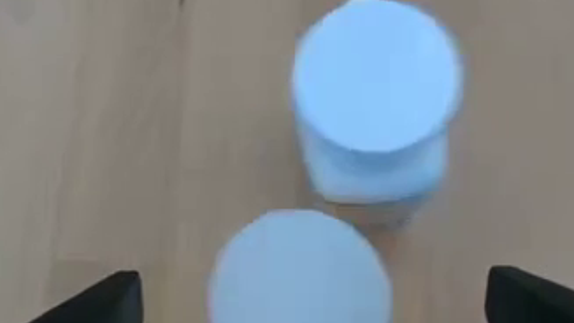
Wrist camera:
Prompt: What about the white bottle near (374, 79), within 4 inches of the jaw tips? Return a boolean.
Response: True

